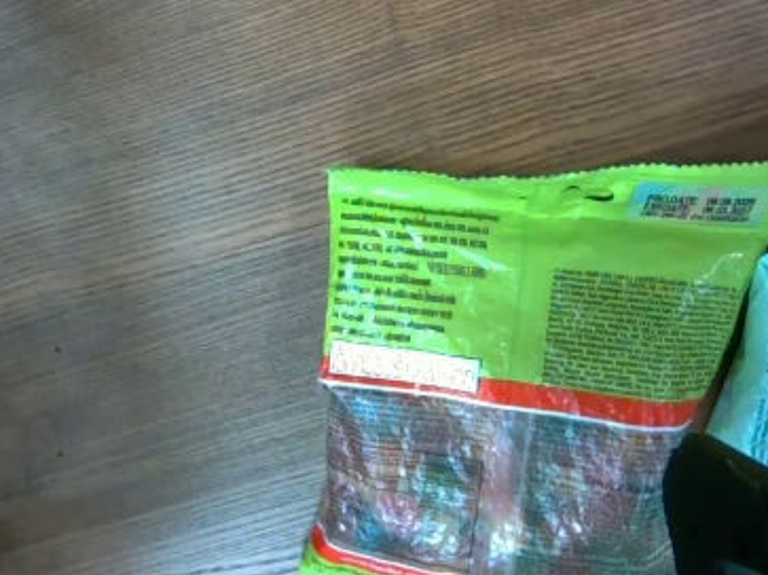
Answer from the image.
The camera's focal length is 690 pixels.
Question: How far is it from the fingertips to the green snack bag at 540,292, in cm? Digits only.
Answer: 14.3

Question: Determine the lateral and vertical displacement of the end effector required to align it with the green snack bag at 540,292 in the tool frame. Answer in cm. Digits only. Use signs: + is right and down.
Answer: (6.8, 4.3)

